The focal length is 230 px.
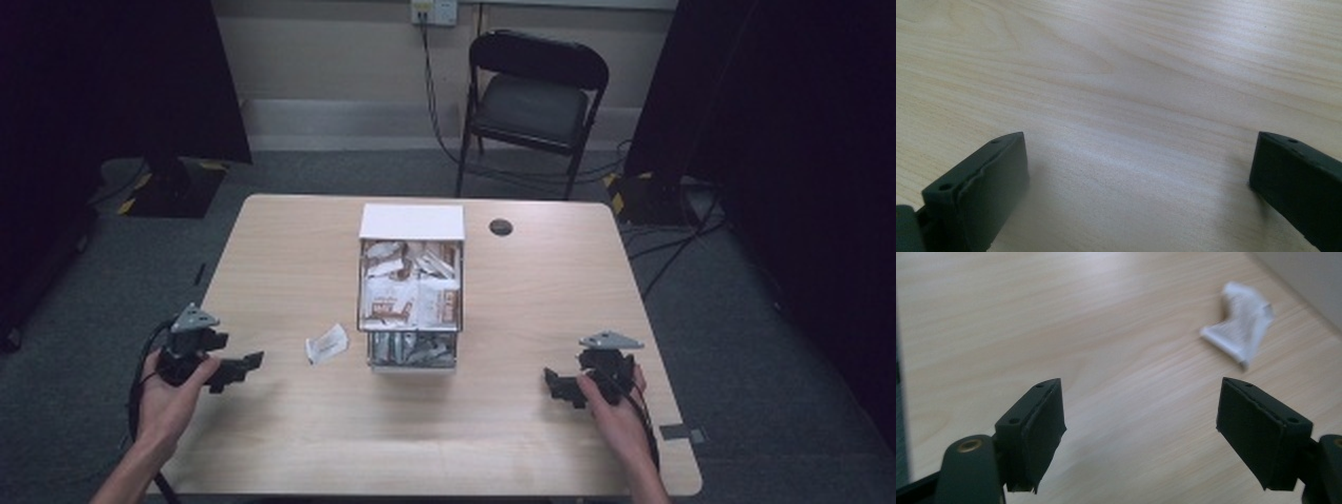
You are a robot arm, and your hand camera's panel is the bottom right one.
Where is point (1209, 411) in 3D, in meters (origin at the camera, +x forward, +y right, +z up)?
(0.158, 0.063, -0.024)

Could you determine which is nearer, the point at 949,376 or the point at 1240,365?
the point at 949,376

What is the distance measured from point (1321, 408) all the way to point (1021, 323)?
9.09 inches

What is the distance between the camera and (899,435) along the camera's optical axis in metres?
0.140

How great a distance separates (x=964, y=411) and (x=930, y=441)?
0.93 inches

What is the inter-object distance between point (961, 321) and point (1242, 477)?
227 mm

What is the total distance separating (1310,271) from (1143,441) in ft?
0.651

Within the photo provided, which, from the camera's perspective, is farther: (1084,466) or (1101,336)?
(1101,336)

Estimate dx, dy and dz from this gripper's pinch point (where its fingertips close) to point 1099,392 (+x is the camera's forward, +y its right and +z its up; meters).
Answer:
(0.045, -0.023, -0.002)

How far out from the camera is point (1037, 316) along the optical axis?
182mm

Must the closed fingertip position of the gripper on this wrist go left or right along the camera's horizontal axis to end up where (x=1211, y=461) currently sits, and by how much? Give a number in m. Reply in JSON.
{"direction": "right", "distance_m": 0.049}

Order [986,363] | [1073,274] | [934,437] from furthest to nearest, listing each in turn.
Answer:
[1073,274], [986,363], [934,437]

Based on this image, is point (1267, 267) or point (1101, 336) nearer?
point (1101, 336)

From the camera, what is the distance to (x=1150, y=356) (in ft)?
0.571

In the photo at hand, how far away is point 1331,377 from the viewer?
0.173 metres

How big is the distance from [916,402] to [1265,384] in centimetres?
24.0

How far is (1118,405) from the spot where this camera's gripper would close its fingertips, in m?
0.045

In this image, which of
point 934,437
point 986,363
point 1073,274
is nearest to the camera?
point 934,437

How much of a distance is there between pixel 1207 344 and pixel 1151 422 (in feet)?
0.268

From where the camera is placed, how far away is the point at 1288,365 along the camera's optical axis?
6.93 inches

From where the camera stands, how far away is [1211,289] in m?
0.208

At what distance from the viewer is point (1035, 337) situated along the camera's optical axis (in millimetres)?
174

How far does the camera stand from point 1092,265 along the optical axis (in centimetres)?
21.3

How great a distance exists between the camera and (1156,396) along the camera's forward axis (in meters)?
0.161

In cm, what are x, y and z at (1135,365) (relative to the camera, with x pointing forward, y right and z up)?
(17.0, 1.2, 1.0)

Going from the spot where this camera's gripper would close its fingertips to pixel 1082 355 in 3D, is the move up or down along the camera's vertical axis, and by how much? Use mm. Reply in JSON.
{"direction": "up", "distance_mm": 24}

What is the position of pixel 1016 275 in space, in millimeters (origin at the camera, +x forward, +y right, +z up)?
(200, -91, 91)
